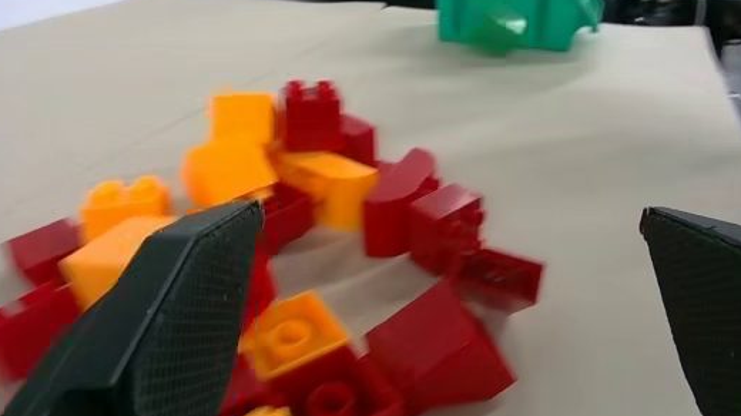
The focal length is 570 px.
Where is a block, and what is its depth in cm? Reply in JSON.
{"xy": [432, 349], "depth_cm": 17.4}
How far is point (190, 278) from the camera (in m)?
0.070
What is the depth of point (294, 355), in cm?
17.7
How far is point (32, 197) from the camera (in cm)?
30.5
